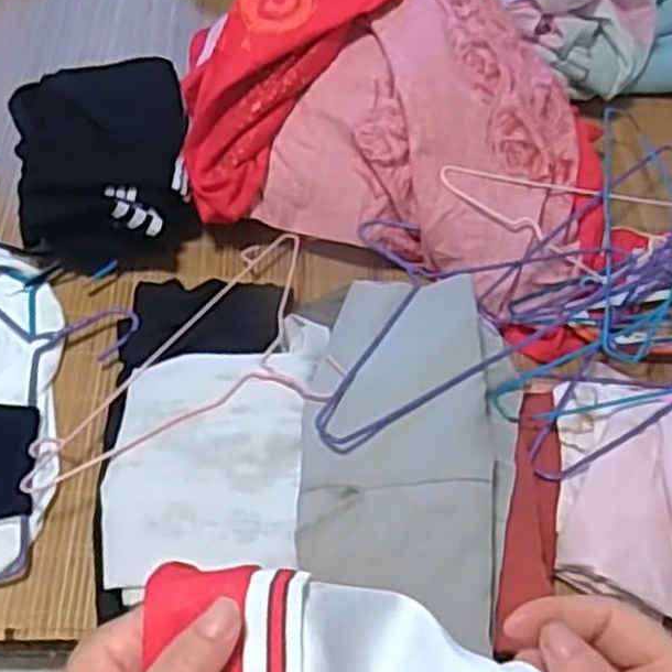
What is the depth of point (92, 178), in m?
0.868
